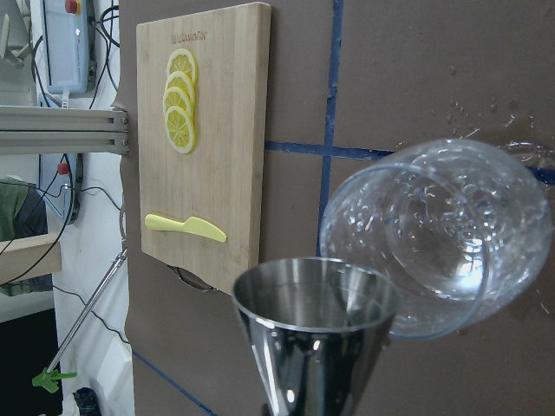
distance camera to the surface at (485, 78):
28.9 cm
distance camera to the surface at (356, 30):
35.1 cm
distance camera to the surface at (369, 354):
17.1 cm
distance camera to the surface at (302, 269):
21.4 cm
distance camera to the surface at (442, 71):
30.8 cm
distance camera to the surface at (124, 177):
65.6 cm
